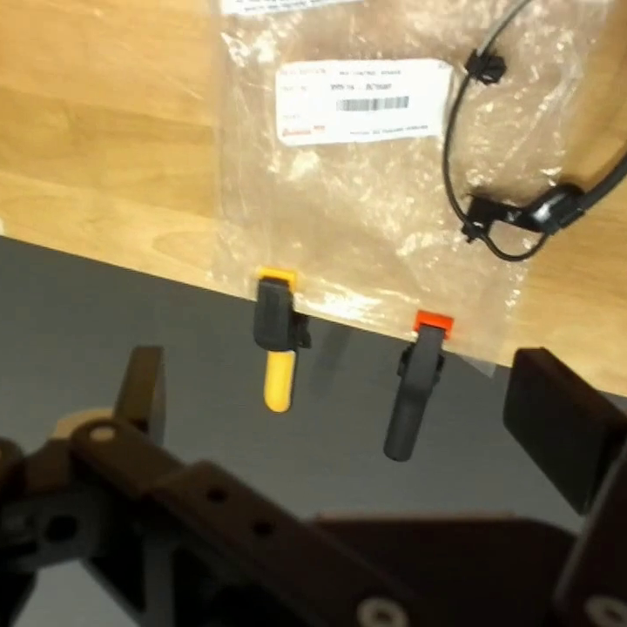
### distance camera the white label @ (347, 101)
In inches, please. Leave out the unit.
16.3

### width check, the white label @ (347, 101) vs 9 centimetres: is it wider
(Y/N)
N

